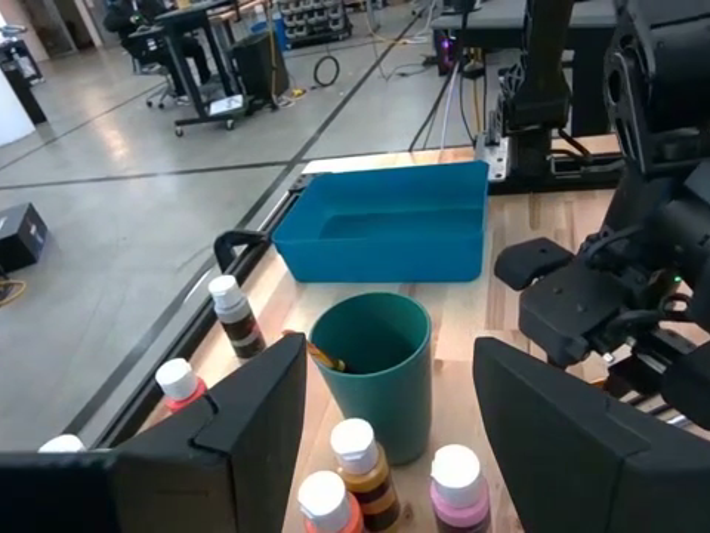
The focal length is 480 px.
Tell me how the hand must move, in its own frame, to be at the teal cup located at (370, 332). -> 0.7 centimeters right; 11.8 centimeters down; 24.0 centimeters forward.
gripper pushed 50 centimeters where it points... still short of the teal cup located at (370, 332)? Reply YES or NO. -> NO.
